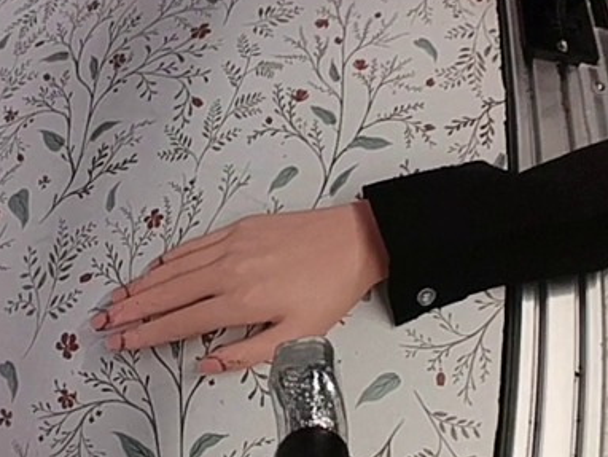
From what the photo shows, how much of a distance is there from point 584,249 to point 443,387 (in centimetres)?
12.2

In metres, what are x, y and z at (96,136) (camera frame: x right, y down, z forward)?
(-0.162, -0.072, 0.398)

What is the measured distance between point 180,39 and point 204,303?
24.8 cm

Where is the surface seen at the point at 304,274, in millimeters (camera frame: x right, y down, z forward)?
(0, 26, 310)

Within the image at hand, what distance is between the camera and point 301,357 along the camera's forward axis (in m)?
0.127

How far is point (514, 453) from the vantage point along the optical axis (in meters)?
0.287

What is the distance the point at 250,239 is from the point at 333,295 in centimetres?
5.9

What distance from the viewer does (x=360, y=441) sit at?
298mm

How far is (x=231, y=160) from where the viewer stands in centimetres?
38.2

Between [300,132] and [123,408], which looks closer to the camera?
[123,408]

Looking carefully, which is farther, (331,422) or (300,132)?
(300,132)

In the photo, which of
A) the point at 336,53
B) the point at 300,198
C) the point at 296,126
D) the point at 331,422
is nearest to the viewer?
the point at 331,422

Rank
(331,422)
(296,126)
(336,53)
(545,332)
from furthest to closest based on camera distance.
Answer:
(336,53), (296,126), (545,332), (331,422)

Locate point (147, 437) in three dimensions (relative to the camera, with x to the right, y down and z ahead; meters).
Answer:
(-0.095, 0.126, 0.303)

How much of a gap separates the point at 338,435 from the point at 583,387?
26.1 cm

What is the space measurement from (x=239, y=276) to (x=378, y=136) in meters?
0.151

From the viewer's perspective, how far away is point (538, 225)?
0.290 meters

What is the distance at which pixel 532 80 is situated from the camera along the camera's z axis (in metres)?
0.402

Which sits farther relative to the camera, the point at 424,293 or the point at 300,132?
the point at 300,132

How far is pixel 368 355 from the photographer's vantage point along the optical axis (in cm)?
31.9

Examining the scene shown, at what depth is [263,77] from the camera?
1.357ft

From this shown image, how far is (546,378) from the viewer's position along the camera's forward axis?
304 mm

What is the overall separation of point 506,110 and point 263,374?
0.265 m
